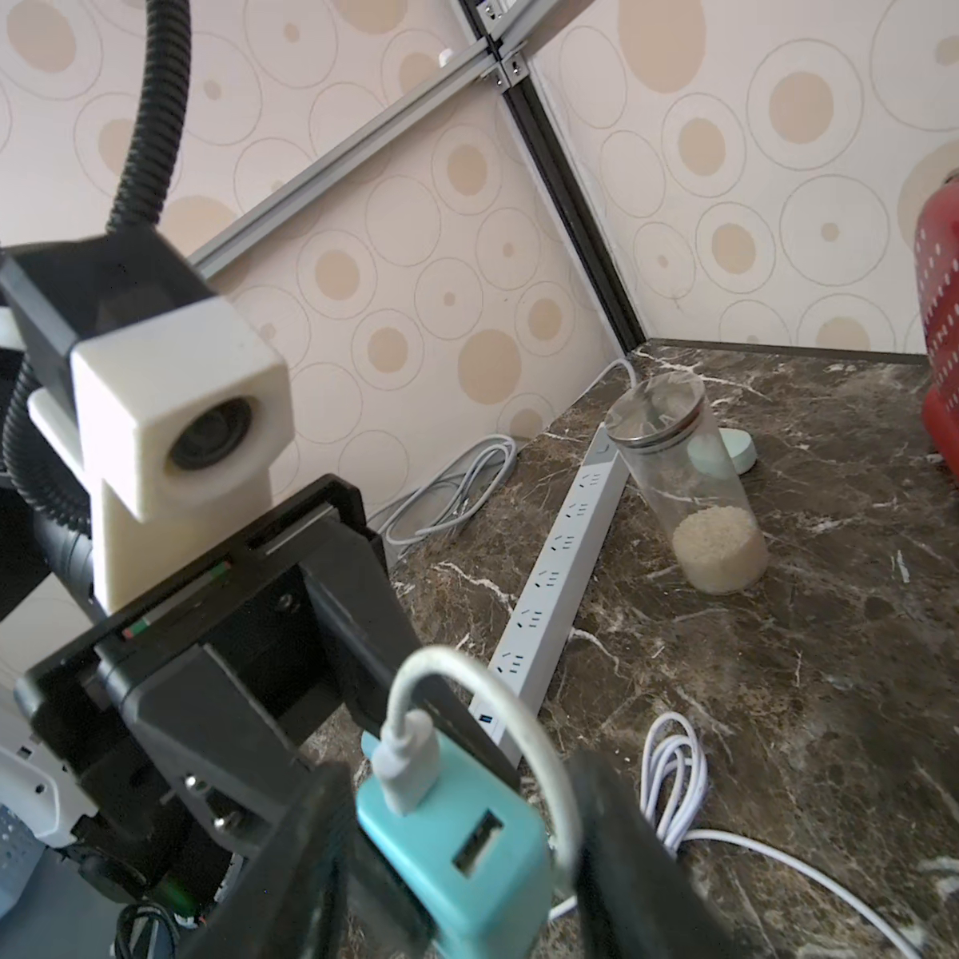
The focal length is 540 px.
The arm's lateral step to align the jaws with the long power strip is 4.9 centimeters to the right.
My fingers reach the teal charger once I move 0.0 centimeters to the right, 2.5 centimeters down and 0.4 centimeters forward.
